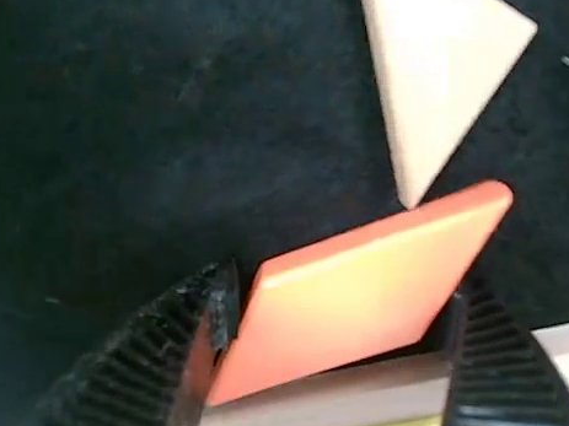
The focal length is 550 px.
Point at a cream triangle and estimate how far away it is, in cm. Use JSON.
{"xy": [429, 54], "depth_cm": 9.2}
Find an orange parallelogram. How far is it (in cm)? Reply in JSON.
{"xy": [368, 287], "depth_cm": 11.4}
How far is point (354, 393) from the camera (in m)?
0.131
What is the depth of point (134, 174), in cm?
10.4
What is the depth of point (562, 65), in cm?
9.6
